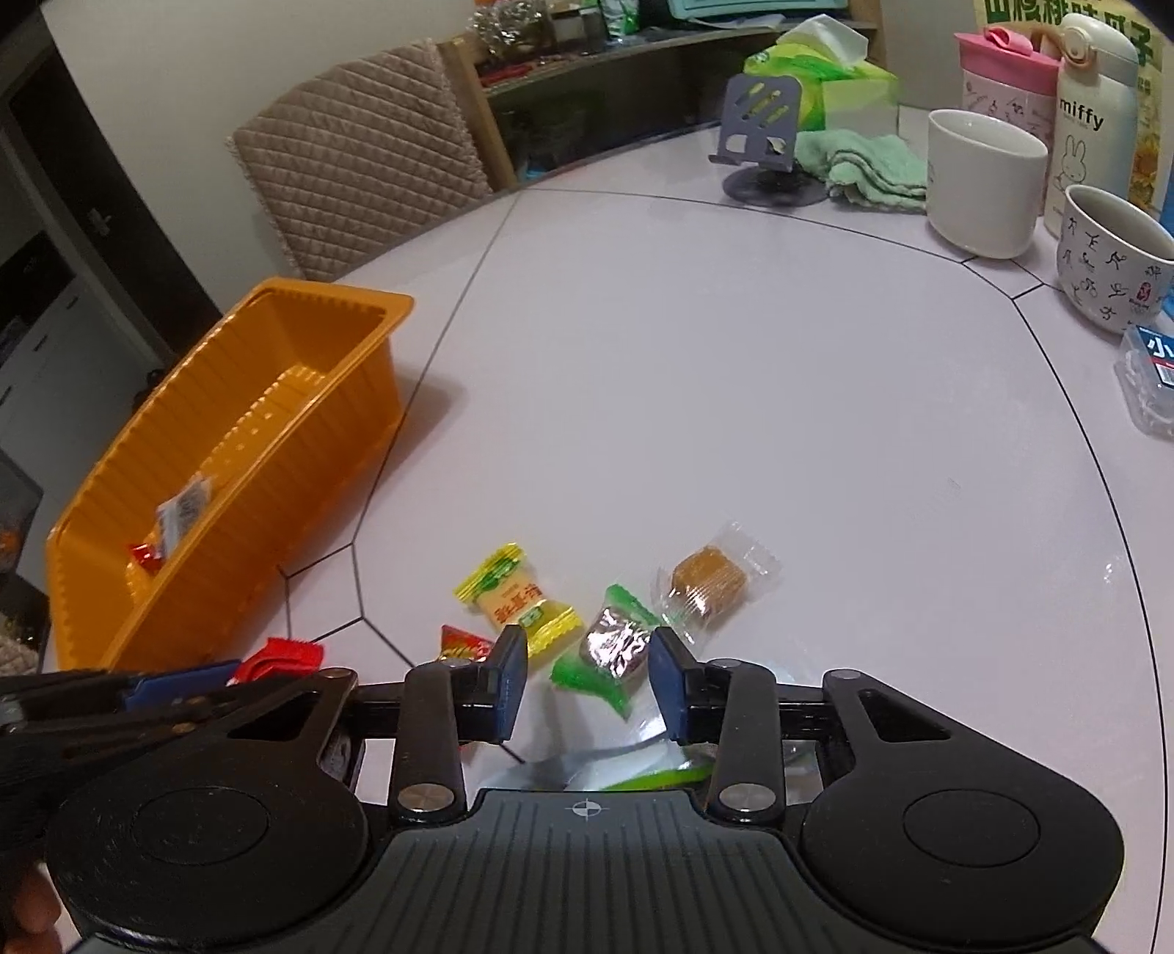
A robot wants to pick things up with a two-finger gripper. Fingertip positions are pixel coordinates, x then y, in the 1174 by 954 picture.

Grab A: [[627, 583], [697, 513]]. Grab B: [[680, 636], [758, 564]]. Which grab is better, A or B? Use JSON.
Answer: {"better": "B", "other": "misses"}

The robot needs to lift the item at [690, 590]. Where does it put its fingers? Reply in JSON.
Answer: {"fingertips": [[688, 517], [733, 674]]}

